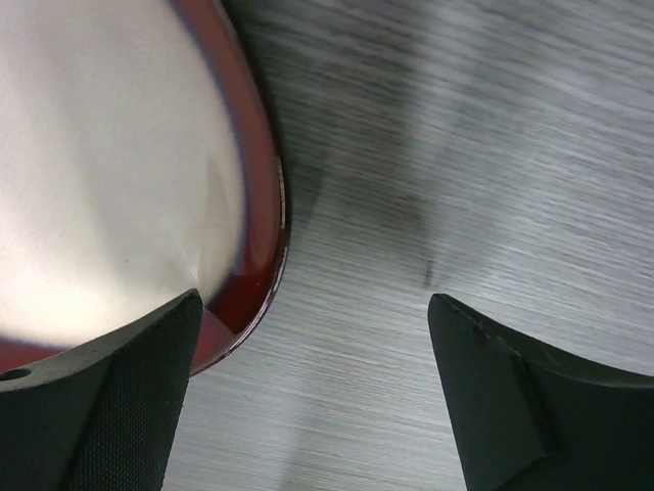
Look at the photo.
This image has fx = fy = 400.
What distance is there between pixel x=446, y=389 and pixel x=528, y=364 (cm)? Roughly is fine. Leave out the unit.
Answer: 5
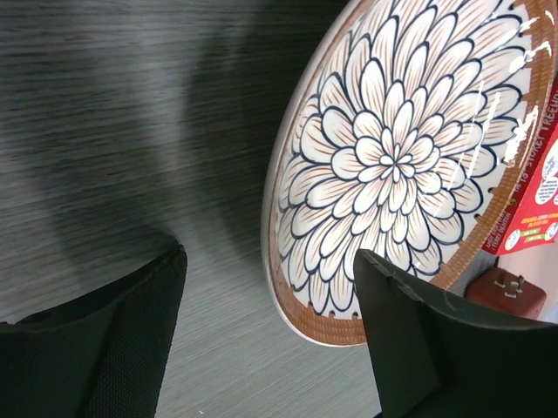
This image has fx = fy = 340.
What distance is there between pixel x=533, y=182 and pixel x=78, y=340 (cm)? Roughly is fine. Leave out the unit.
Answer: 37
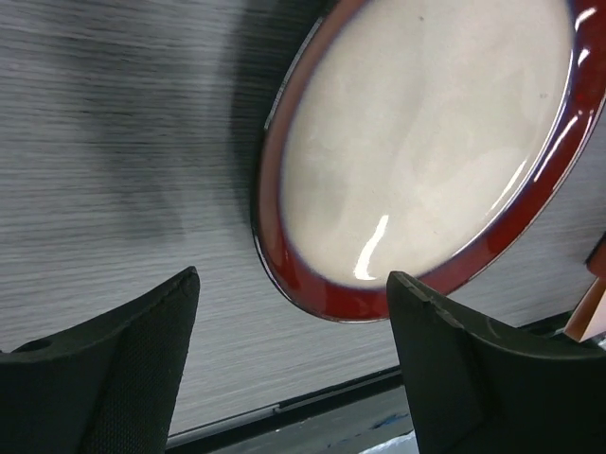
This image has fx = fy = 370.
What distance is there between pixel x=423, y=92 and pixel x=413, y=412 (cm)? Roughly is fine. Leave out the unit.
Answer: 13
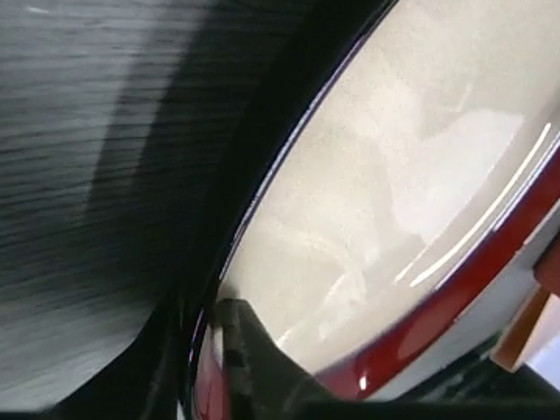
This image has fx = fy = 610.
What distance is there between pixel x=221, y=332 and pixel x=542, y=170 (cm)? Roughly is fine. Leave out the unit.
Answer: 17
